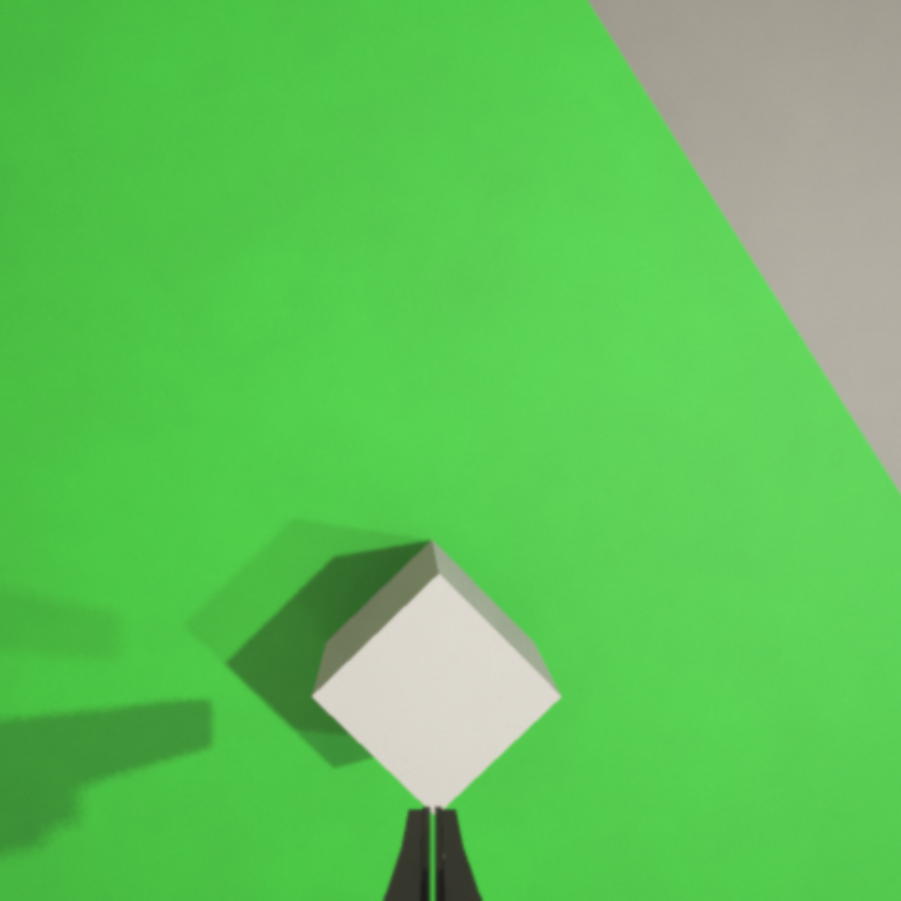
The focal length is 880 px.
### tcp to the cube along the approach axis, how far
1.8 inches

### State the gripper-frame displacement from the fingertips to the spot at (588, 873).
Right 1.7 inches, down 2.1 inches and forward 3.4 inches

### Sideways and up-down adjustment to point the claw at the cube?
Right 0.0 inches and up 0.5 inches

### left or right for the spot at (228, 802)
Left

